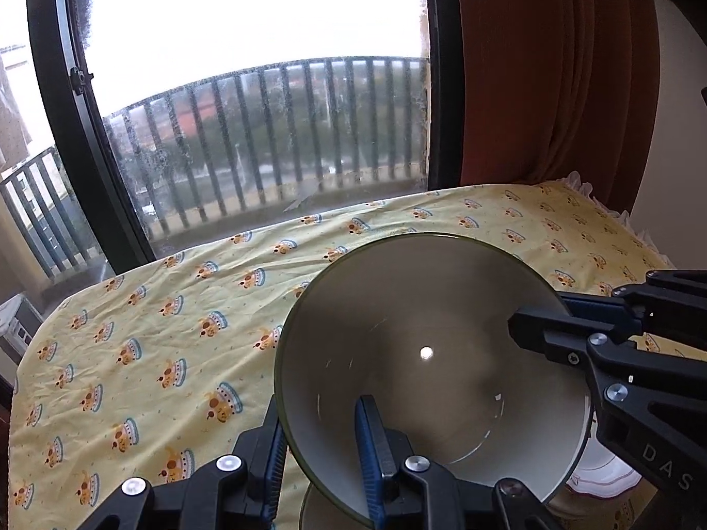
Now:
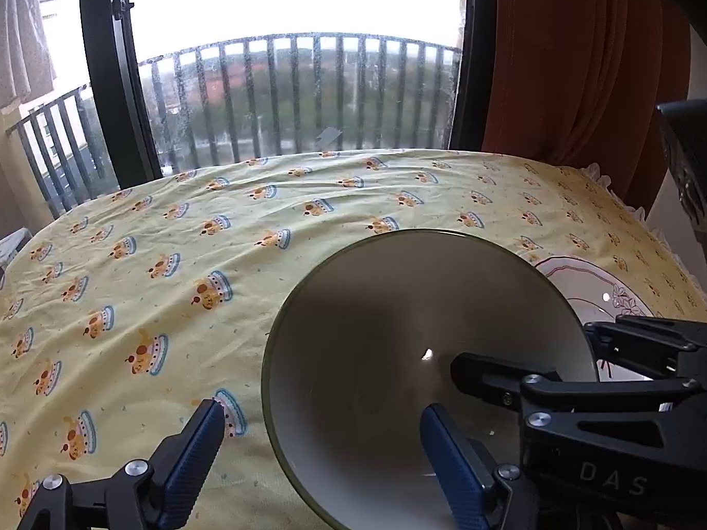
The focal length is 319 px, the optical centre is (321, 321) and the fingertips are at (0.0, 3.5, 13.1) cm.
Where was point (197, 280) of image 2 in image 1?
[207, 393]
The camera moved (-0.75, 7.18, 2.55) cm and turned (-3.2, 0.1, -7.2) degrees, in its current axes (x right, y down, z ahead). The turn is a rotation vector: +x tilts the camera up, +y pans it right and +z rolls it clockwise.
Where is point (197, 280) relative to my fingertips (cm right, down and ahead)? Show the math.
Match in image 1: (207, 393)
Lens distortion: too large to triangulate
Depth by eye ≈ 25.1 cm
Right of the camera ≈ -10.3 cm
Down from the camera ≈ -3.4 cm
Offset = (right, down, depth) − fingertips = (-10.3, -3.4, 25.1) − (0.0, 3.5, 13.1) = (-10.3, -6.9, 12.0) cm
Is that point where the fingertips would close? no
